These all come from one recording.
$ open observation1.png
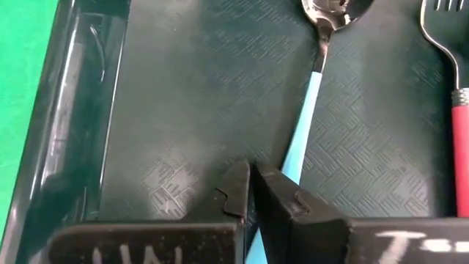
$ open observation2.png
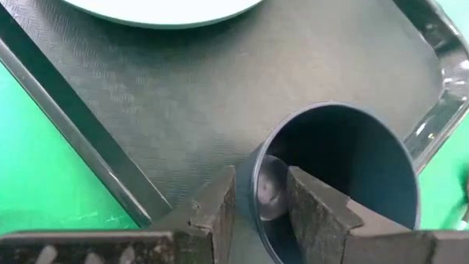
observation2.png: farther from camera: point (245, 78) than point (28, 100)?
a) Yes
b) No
a

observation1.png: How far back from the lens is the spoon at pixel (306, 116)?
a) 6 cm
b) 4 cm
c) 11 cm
c

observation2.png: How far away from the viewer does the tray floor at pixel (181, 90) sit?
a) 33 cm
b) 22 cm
b

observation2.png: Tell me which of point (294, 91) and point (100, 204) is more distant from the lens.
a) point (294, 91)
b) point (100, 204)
a

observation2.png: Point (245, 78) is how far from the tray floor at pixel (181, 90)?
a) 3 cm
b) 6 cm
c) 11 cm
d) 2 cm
b

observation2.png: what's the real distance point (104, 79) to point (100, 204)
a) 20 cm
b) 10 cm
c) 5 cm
b

